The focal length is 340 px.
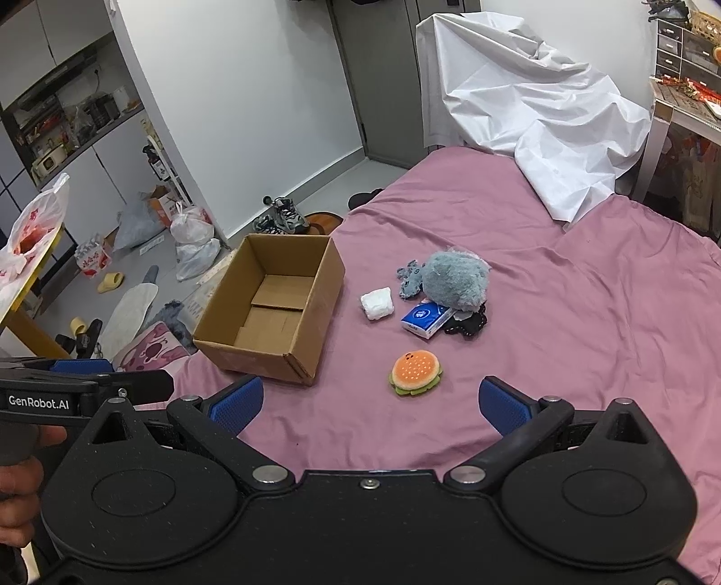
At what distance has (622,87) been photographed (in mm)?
614

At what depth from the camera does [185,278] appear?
1.34 meters

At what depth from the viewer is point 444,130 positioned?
0.87 meters

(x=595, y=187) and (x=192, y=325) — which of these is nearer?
(x=595, y=187)

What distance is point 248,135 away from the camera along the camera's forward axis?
1.23m

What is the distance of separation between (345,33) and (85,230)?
2.03m

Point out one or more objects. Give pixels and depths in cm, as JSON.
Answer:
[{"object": "burger plush", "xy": [415, 371], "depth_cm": 37.2}, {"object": "grey plush toy", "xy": [456, 281], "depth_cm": 38.3}, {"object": "white soft wad", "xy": [376, 303], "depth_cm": 45.4}, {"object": "empty open cardboard box", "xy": [275, 309], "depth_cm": 51.0}, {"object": "blue tissue pack", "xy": [426, 318], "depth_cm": 41.5}, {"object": "pink bedsheet", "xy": [585, 315], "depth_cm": 38.1}]

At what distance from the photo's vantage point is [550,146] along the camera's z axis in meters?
0.63

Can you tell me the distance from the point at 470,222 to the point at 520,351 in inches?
10.44

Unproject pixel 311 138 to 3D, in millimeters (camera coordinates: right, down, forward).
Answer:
(-279, -753, 1460)

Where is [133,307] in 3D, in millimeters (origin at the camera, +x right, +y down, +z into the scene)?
(-1122, 47, 1312)

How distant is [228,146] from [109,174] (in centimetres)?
124.5

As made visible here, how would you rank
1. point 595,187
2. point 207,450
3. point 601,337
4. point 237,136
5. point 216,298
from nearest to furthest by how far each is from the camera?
point 207,450
point 601,337
point 216,298
point 595,187
point 237,136

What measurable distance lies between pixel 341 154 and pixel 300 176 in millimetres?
269

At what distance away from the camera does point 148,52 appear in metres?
0.74

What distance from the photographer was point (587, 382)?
0.32 metres

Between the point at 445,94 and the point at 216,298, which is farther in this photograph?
the point at 445,94

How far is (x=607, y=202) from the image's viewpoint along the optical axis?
495mm
